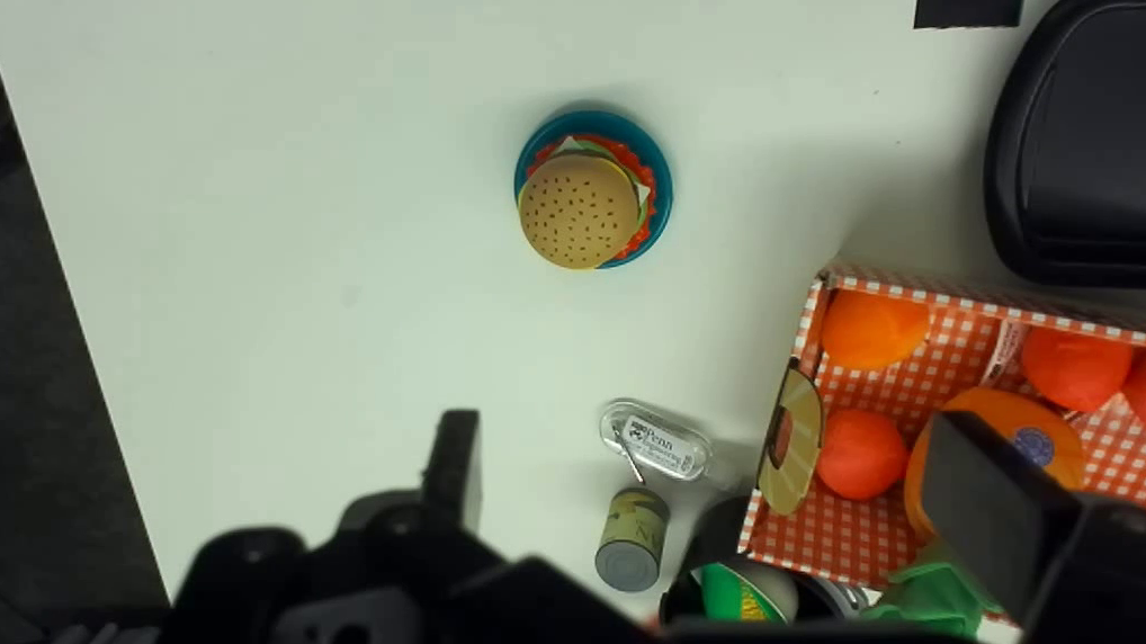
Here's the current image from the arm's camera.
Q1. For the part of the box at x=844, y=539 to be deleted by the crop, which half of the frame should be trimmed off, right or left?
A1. right

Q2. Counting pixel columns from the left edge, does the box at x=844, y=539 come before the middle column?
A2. no

